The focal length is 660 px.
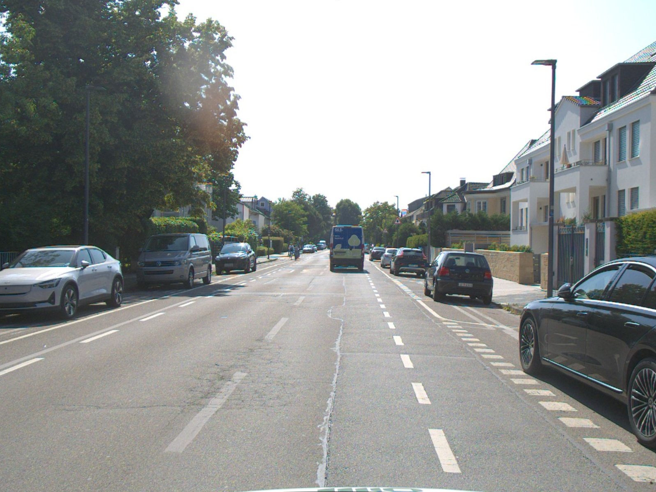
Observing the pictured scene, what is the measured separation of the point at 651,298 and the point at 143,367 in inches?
224

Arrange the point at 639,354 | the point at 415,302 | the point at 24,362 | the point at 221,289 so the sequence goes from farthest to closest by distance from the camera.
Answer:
the point at 221,289
the point at 415,302
the point at 24,362
the point at 639,354

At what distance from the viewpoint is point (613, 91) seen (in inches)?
1422

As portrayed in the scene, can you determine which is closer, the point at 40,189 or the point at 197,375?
the point at 197,375

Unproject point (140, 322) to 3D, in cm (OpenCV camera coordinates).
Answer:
(-363, 141, 1288)

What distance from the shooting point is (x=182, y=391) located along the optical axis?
6.78m

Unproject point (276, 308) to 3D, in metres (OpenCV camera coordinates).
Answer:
(-1.19, 1.39, 15.53)

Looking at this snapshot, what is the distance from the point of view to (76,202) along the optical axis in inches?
968

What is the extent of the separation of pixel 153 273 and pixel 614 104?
2547 cm

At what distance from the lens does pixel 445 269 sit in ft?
62.4

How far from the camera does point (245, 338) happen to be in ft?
35.3

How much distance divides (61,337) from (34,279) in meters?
2.89

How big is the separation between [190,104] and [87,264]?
1365 centimetres

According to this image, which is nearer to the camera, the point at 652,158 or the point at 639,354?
the point at 639,354

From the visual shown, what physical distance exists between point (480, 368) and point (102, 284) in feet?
33.1

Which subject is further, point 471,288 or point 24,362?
point 471,288

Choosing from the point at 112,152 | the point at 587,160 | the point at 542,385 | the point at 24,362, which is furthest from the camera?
the point at 587,160

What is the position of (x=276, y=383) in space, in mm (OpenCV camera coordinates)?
(-582, 1469, 7454)

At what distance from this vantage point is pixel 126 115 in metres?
26.8

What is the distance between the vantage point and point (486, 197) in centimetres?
7056

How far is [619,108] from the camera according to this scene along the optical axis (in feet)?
107

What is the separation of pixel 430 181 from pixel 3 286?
30841 mm

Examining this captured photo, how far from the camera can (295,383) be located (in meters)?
7.46
